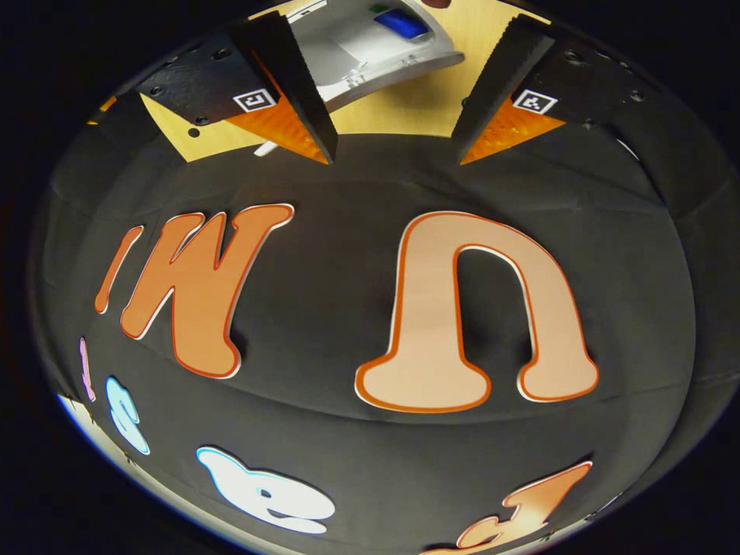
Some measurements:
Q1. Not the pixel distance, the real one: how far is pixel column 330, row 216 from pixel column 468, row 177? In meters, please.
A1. 0.274

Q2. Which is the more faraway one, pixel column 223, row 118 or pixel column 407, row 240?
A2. pixel column 407, row 240

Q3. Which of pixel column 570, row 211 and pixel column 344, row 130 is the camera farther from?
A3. pixel column 344, row 130

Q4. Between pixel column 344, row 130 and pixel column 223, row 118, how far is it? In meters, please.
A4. 0.667

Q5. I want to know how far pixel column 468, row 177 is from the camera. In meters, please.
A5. 0.409

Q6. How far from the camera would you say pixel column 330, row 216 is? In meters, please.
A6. 0.362

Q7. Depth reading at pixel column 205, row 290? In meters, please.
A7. 0.319

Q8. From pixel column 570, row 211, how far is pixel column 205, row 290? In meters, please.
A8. 0.643

